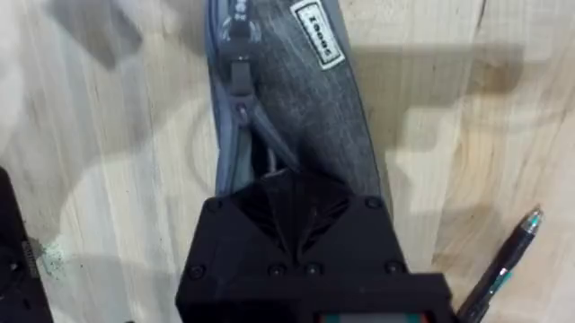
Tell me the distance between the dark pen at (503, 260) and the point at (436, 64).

6.2 inches

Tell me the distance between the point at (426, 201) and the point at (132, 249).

10.4 inches

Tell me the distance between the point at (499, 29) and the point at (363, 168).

4.8 inches

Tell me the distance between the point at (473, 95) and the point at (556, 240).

5.1 inches

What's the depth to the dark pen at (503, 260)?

9.8 inches

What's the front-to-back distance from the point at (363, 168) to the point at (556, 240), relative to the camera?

1.7 inches

